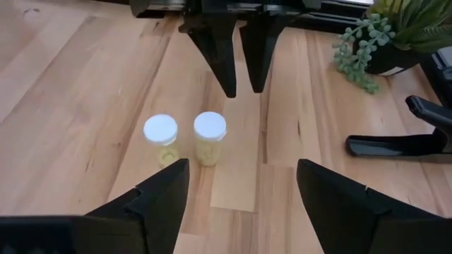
* **the black clamp at (429, 147) left/right of gripper:** right
* **the cap at (160, 124) lateral side relative to the gripper:** left
* **the black clamp at (429, 147) offset from the jaw tips along pointing direction:** 125 millimetres
* **distance from fingertips to the bottle at (209, 125):** 83 millimetres
